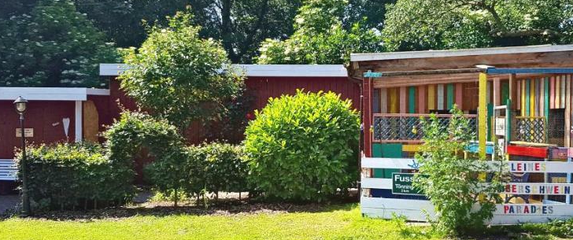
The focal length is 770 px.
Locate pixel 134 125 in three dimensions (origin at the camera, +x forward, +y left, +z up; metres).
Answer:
(13.46, 2.63, -0.09)

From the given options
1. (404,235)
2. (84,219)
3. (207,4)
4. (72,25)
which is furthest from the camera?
(207,4)

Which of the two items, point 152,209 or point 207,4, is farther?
point 207,4

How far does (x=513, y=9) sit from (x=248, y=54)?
13428mm

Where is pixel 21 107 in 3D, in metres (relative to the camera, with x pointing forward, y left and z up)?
(13.44, 4.53, 0.22)

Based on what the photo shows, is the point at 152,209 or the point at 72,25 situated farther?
the point at 72,25

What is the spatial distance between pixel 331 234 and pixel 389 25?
16118 millimetres

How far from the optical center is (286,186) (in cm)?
1272

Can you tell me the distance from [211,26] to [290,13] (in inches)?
134

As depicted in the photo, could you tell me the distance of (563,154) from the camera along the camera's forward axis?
430 inches

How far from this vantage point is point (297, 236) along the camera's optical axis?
9780mm

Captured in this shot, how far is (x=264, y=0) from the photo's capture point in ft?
112

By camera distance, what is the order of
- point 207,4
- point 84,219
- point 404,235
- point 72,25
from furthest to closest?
1. point 207,4
2. point 72,25
3. point 84,219
4. point 404,235

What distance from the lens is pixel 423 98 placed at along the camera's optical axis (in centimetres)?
1426

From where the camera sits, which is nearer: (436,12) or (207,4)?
(436,12)

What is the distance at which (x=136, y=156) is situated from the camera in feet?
46.1

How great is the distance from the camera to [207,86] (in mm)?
15721

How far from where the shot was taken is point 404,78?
13.7 meters

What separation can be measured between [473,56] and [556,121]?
11.2 feet

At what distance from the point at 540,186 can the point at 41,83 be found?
16057 mm

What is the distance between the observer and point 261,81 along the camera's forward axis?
17111 millimetres

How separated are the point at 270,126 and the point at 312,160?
94cm

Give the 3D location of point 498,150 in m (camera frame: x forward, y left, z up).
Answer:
(10.20, -2.86, -0.41)
